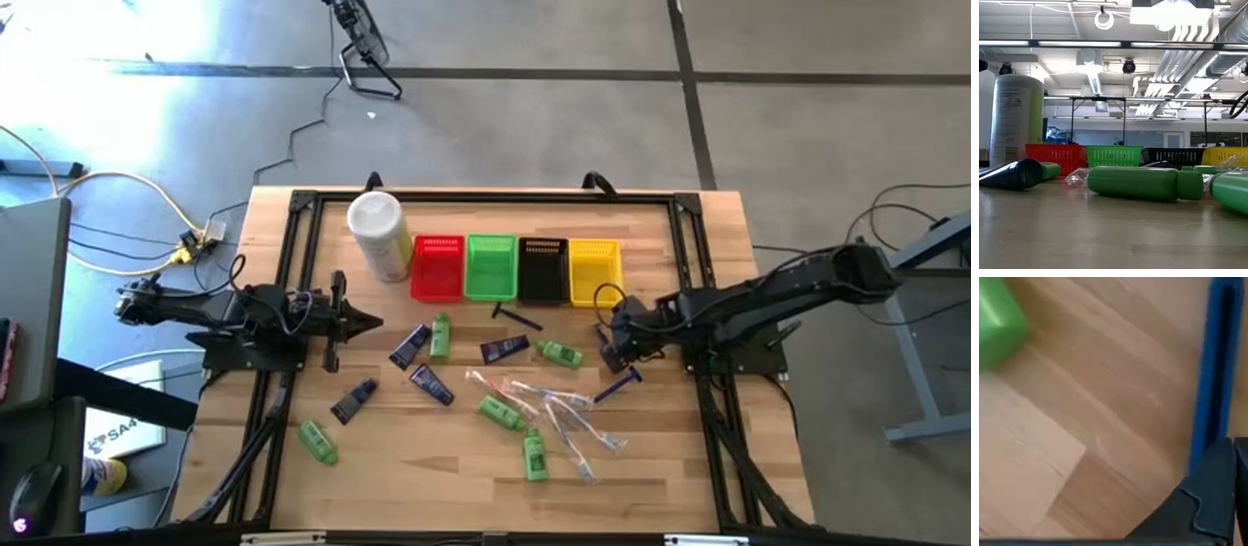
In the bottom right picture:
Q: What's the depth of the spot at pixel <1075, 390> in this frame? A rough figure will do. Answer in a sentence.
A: The camera is 13 centimeters from the spot at pixel <1075, 390>.
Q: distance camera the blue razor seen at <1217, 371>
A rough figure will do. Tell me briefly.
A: Depth: 11 centimeters.
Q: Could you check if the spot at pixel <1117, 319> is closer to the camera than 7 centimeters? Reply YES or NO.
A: NO
